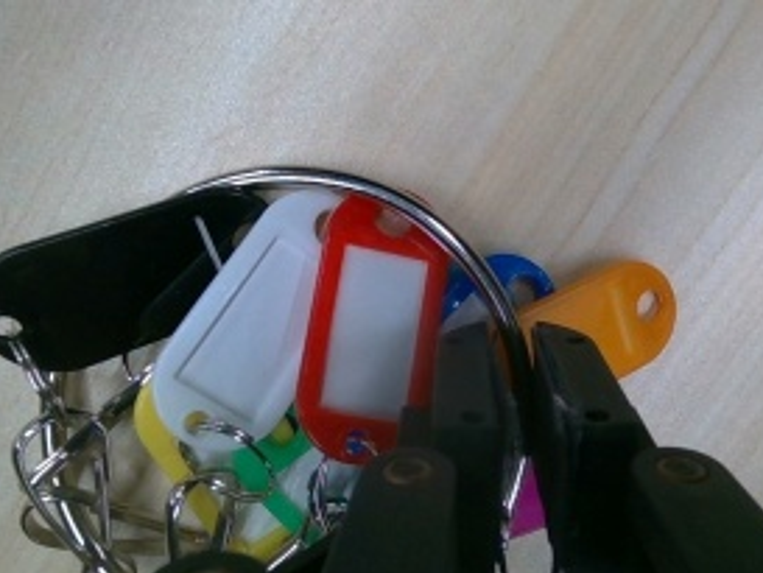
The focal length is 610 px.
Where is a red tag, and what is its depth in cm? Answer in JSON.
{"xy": [384, 264], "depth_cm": 8.6}
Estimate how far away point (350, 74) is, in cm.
10.5
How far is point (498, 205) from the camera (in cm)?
11.4
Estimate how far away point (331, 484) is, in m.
0.095
